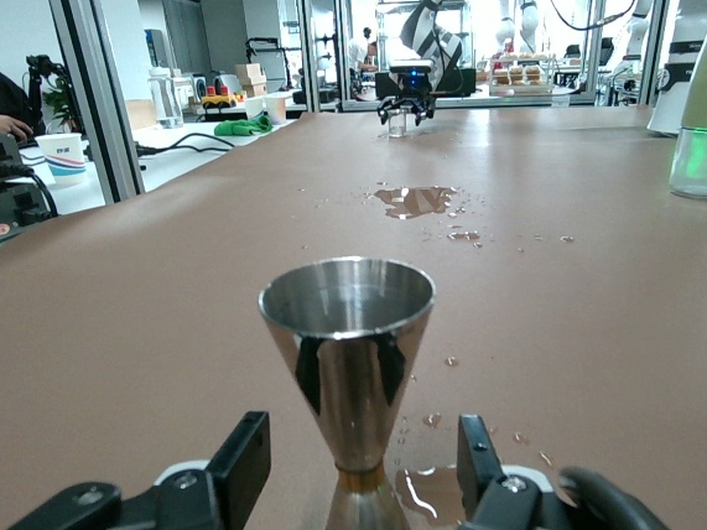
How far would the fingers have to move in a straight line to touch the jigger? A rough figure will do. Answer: Roughly 2 inches.
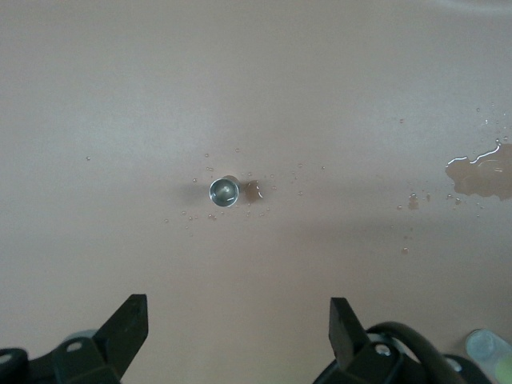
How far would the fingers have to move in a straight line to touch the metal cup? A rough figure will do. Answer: Roughly 14 inches.
